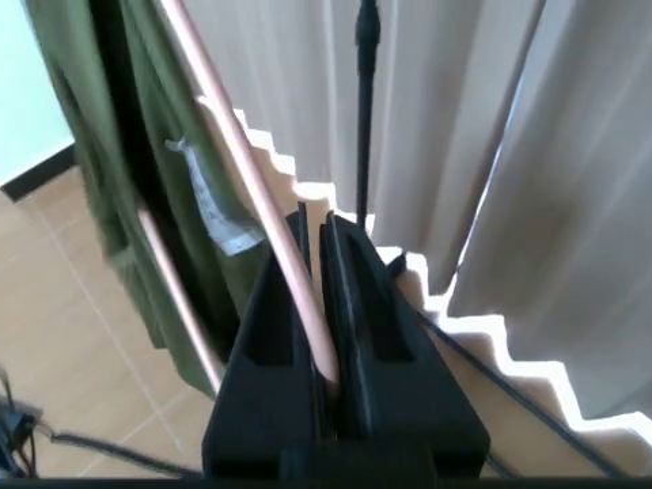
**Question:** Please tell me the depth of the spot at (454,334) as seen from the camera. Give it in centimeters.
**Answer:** 114.0

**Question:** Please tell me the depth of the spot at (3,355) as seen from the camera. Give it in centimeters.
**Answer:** 122.3

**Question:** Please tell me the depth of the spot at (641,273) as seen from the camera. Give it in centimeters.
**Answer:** 69.9

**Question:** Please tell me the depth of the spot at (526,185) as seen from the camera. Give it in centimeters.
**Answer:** 73.8

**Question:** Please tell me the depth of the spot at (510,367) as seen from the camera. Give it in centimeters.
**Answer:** 108.8

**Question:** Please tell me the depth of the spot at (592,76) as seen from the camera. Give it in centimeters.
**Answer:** 54.9

